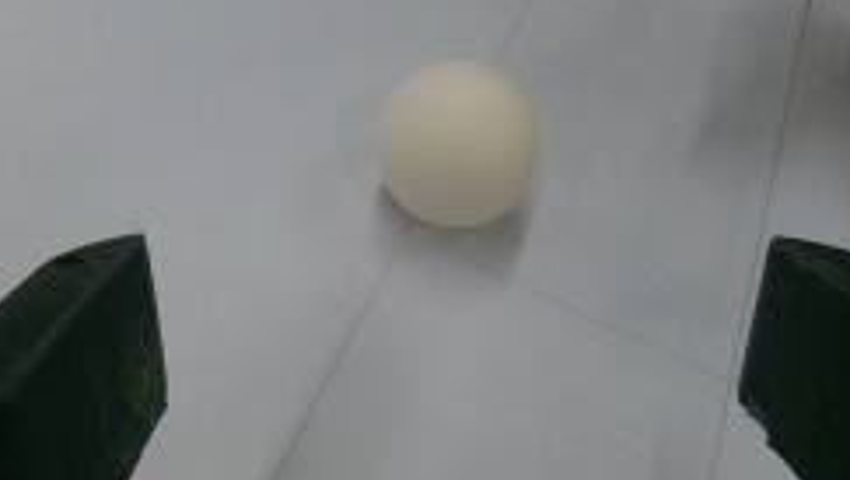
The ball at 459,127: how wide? 4 centimeters
